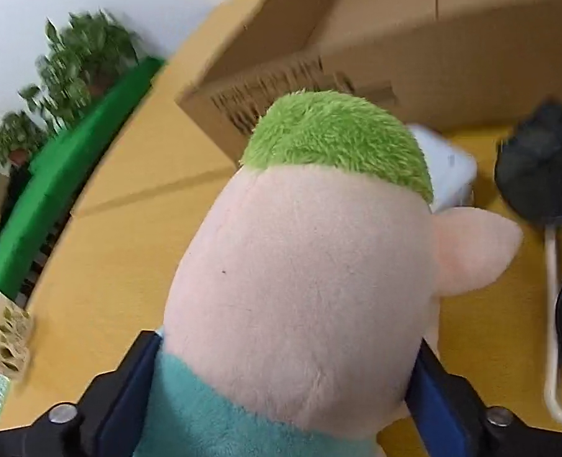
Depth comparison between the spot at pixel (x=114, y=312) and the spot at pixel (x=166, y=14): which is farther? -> the spot at pixel (x=166, y=14)
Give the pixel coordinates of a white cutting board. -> I can't spot any white cutting board.
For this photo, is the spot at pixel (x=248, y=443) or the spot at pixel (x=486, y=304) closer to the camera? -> the spot at pixel (x=248, y=443)
